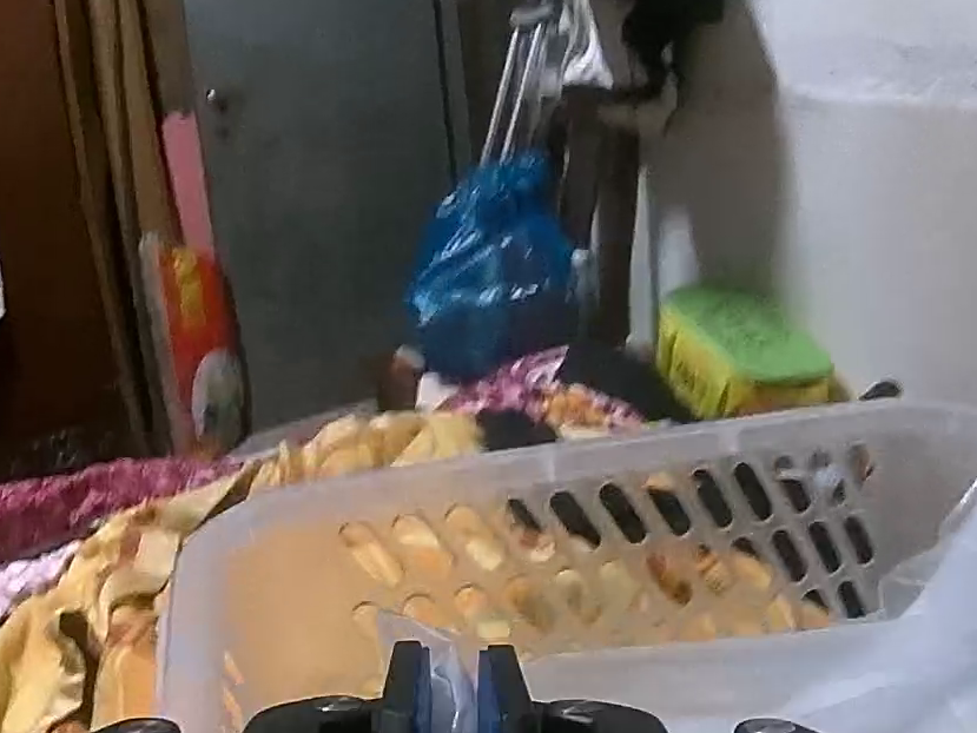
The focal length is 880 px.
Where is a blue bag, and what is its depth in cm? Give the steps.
Position in the image: (494, 284)
Edges: (406, 292), (570, 244)
Size in pixels = √((570 − 406)² + (292 − 244)²) = 171 px
Real size ≈ 30.8 cm
Distance from the camera = focal length × real size ÷ size in pixels = 880 × 30.8 ÷ 171 = 158.5 cm
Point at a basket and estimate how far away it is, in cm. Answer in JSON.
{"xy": [768, 534], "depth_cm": 27.5}
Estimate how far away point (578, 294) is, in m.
1.530
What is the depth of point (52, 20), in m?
1.794
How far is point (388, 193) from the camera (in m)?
2.515
